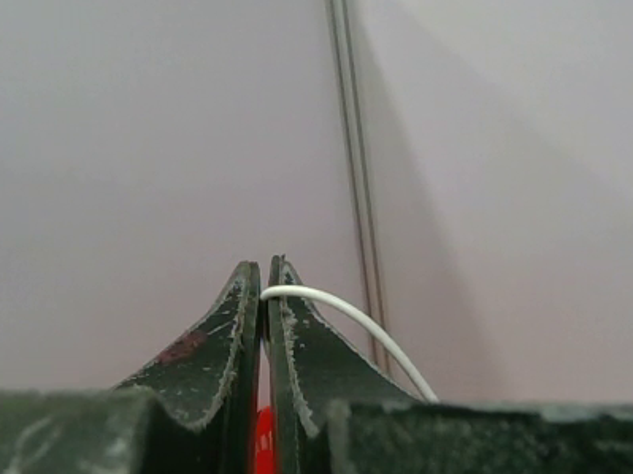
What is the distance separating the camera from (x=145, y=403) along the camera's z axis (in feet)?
0.116

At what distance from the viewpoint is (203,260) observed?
3.061ft

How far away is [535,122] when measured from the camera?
79.6 centimetres

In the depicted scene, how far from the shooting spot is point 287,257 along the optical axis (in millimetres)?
1026

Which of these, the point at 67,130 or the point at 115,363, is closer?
the point at 67,130

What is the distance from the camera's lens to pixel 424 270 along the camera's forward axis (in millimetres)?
1040

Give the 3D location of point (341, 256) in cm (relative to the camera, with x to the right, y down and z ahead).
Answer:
(4.3, 3.2, 109.5)

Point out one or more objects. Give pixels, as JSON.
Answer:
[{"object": "white wire", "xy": [343, 308]}]

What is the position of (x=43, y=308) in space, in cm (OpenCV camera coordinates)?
(-35.8, 9.4, 80.3)

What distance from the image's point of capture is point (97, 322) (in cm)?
85.1

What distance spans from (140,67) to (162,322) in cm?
36.7

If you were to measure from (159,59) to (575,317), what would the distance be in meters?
0.657

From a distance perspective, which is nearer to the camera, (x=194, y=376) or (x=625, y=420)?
(x=625, y=420)

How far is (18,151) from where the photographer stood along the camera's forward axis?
0.753 meters

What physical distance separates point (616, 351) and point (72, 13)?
2.657 ft

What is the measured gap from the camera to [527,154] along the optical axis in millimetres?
819

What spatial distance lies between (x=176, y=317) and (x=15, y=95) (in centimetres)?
38.4

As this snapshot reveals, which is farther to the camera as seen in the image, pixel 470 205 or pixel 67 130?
pixel 470 205
